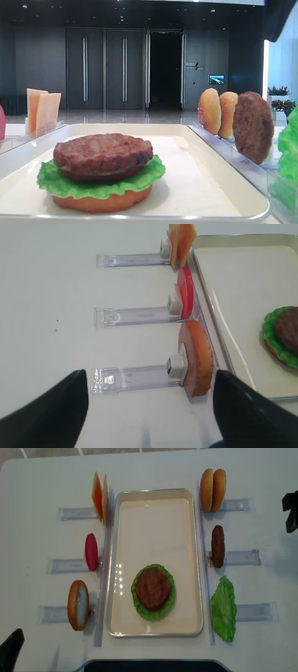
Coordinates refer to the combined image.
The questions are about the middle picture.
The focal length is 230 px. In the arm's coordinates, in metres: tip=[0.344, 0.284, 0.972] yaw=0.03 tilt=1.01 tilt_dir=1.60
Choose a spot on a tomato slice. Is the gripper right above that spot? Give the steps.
Tomato slice: pixel (185, 294)
Going straight down, the gripper lands at: (151, 445)
Error right in the image ≈ 0.057 m
Error up in the image ≈ 0.194 m
Image right, in the arm's axes = (cos(yaw), sin(yaw)) = (cos(0.03), sin(0.03)) = (1.000, 0.030)
Image up, in the arm's axes = (-sin(yaw), cos(yaw)) = (-0.030, 1.000)
Move = error right × image right + error up × image up = 0.057 × (1.000, 0.030) + 0.194 × (-0.030, 1.000) = (0.051, 0.196) m
Target = tip + move = (0.344, 0.284) + (0.051, 0.196) = (0.395, 0.480) m
Distance to move = √(0.051² + 0.196²) = 0.203 m
Lined up (within 0.02 m)? 0.203 ≥ 0.02, so no
